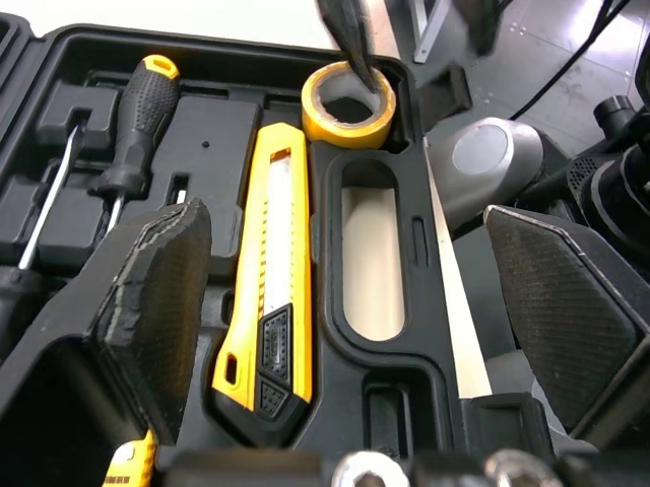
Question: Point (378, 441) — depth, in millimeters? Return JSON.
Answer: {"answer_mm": 151}

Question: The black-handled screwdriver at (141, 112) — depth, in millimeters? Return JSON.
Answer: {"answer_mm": 209}

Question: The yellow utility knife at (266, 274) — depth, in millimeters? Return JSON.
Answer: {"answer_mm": 176}

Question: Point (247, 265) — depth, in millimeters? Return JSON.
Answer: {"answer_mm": 180}

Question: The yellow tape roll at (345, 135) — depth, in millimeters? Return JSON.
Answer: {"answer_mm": 207}

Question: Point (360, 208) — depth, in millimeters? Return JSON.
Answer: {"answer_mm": 206}

